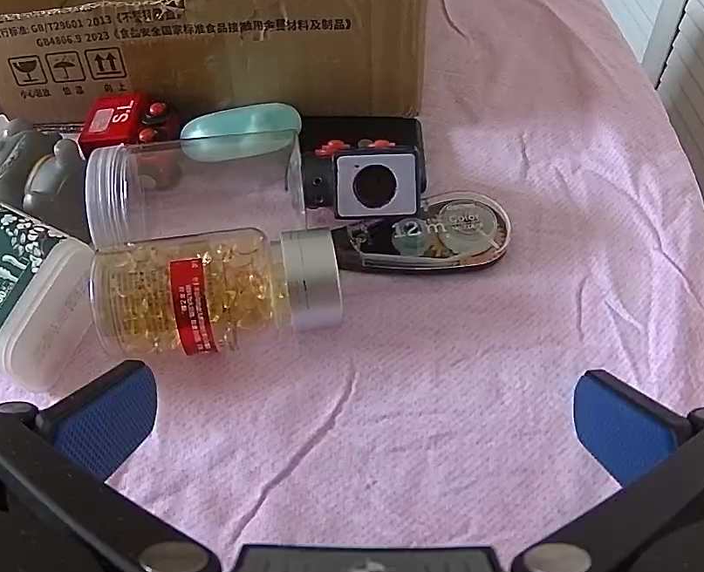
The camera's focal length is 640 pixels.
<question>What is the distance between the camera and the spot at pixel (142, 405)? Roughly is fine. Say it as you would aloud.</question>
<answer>thirteen centimetres</answer>
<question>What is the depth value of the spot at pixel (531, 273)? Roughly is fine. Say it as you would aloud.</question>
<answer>twenty-eight centimetres</answer>
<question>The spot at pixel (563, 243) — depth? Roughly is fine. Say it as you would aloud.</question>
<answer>twenty-nine centimetres</answer>
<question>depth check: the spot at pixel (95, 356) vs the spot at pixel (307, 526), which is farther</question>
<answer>the spot at pixel (95, 356)</answer>
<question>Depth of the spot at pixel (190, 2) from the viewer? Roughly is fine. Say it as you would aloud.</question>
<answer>twenty-eight centimetres</answer>
